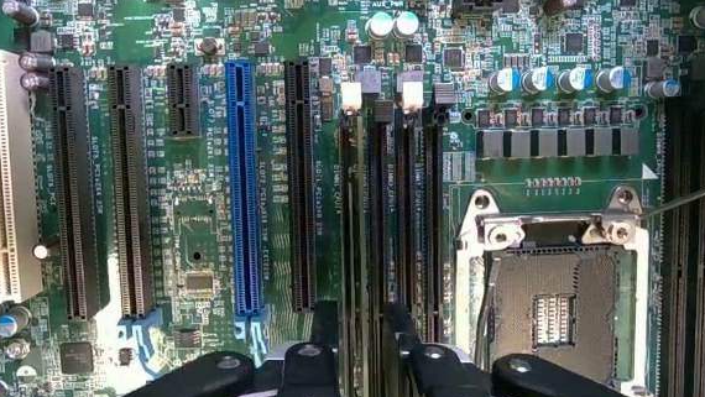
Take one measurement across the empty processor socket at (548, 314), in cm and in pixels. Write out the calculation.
Physical size: about 4.8 cm
Endpoints: (492, 313), (612, 316)
Size in pixels = sqrt((612 - 492)^2 + (316 - 313)^2) = 120 px
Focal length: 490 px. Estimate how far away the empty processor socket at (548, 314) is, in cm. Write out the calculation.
Depth = focal length * physical size / size in pixels = 490 * 4.8 / 120 = 19.6 cm
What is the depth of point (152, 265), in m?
0.184
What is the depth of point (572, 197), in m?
0.186
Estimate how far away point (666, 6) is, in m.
0.183
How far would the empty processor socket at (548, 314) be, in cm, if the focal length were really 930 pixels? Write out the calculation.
Depth = focal length * physical size / size in pixels = 930 * 4.8 / 120 = 37.2 cm
